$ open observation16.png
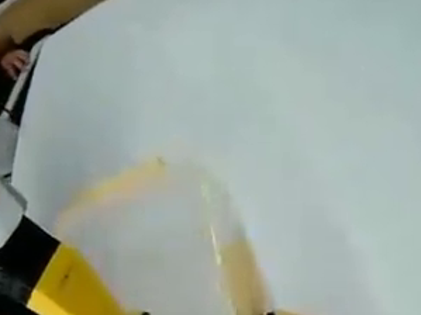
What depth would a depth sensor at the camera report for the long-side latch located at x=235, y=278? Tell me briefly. Depth: 0.191m.
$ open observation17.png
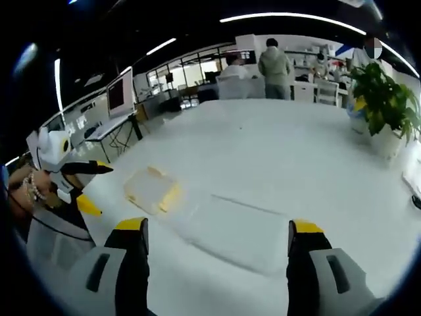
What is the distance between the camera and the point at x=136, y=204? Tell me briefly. Its depth is about 0.293m.
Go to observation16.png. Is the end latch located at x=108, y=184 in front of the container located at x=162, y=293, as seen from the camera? no
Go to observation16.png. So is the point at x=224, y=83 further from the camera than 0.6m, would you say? no
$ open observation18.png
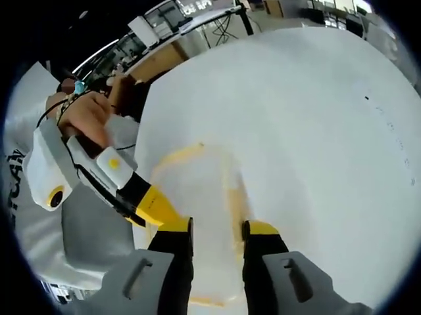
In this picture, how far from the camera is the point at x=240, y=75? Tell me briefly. The point at x=240, y=75 sits about 0.303m away.
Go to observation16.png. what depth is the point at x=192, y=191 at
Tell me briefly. Close to 0.238m.
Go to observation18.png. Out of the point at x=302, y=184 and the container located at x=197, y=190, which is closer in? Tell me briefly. The point at x=302, y=184 is closest.
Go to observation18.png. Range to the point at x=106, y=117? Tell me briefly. 0.111m from the camera.
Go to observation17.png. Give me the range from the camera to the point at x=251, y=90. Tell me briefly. Maybe 1.322m.
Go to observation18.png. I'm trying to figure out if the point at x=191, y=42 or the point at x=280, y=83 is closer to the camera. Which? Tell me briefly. The point at x=280, y=83 is in front.
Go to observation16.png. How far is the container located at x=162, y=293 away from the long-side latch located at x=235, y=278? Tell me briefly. Straight line: 0.056m.
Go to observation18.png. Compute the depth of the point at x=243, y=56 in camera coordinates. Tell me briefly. I'd say 0.341m.
